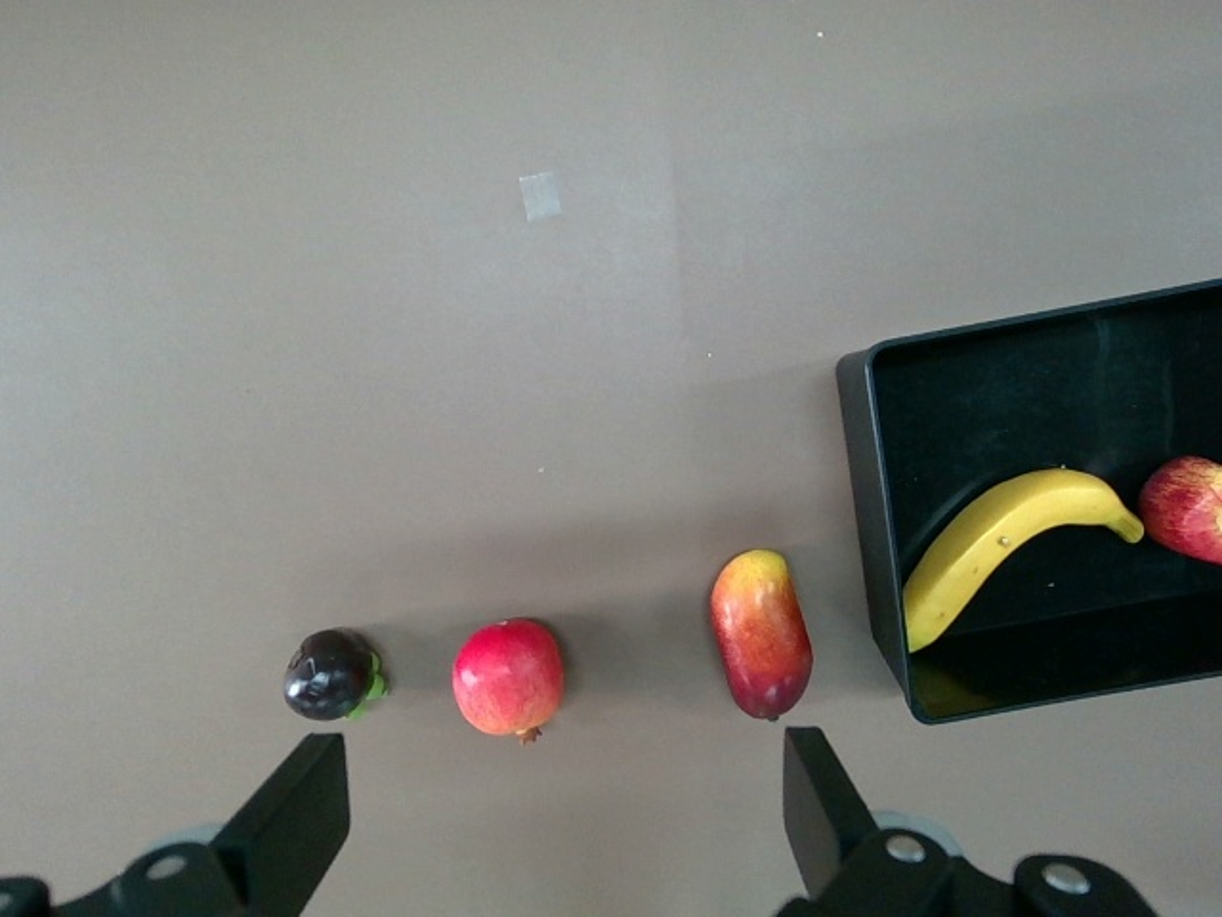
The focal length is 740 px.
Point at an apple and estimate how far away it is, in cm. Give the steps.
Position in the image: (1188, 509)
Edge pixels: (1179, 457), (1179, 554)
Size in pixels = 554 - 457 = 97 px
Actual size ~ 6.7 cm
Distance = focal length * actual size / size in pixels = 740 * 6.7 / 97 = 51.1 cm
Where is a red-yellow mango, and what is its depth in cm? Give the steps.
Position in the image: (762, 633)
Edge pixels: (739, 555), (782, 713)
Size in pixels = sqrt((782 - 739)**2 + (713 - 555)**2) = 164 px
Actual size ~ 11.7 cm
Distance = focal length * actual size / size in pixels = 740 * 11.7 / 164 = 52.8 cm
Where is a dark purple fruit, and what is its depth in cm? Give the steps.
Position in the image: (335, 673)
Edge pixels: (323, 632), (343, 719)
Size in pixels = sqrt((343 - 323)**2 + (719 - 632)**2) = 89 px
Actual size ~ 6.4 cm
Distance = focal length * actual size / size in pixels = 740 * 6.4 / 89 = 53.2 cm
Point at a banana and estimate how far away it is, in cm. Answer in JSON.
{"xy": [1003, 551], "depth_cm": 50.4}
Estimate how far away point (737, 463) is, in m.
0.537
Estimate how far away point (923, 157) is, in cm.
50.1
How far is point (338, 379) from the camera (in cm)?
53.0
